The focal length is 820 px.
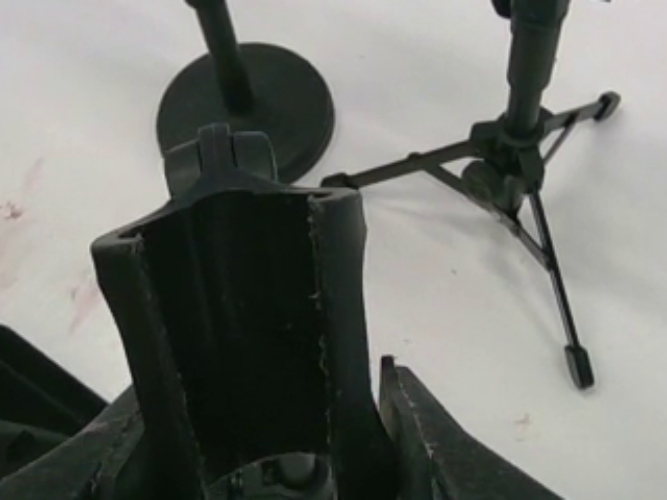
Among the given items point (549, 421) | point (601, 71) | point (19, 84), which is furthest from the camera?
point (19, 84)

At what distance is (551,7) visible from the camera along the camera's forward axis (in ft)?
1.013

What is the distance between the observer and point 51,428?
0.772 feet

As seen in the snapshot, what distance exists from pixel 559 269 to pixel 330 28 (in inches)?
8.84

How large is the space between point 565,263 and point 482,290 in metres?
0.049

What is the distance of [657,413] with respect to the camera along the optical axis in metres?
0.407

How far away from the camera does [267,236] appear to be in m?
0.116

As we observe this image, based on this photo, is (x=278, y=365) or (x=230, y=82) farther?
(x=230, y=82)

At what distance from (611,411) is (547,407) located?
0.104 ft

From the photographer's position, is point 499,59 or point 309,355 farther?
point 499,59

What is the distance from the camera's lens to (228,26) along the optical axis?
0.436m

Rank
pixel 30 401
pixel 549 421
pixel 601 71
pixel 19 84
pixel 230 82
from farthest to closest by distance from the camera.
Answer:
pixel 19 84
pixel 601 71
pixel 230 82
pixel 549 421
pixel 30 401

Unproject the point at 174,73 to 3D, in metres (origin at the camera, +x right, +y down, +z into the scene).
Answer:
(-0.105, -0.116, 0.542)

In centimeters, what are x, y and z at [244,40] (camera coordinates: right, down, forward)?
(-5.9, -13.9, 55.0)

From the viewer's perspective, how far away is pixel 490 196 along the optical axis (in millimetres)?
395

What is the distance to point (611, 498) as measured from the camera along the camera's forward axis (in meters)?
0.391

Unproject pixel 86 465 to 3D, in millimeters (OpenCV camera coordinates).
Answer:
(-30, 26, 97)

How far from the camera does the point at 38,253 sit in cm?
48.6

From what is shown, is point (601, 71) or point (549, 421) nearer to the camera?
point (549, 421)

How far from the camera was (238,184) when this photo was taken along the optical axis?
12.0 cm

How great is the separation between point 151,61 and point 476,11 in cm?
21.7

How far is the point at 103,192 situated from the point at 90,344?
0.101 m

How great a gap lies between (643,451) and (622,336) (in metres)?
0.060
